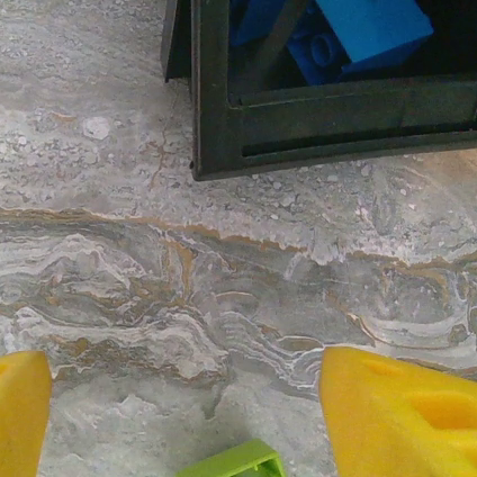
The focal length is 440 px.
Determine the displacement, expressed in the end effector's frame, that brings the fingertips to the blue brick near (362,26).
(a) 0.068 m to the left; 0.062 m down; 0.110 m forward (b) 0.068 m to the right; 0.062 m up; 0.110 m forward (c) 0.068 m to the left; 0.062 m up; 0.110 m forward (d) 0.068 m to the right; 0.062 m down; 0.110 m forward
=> (b)
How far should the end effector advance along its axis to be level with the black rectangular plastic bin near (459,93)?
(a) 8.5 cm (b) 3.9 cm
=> (a)
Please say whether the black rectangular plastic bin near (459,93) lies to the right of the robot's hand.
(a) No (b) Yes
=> (b)
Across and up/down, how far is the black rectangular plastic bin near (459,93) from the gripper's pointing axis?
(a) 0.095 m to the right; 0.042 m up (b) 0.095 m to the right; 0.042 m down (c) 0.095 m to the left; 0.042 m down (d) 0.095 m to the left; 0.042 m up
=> (a)
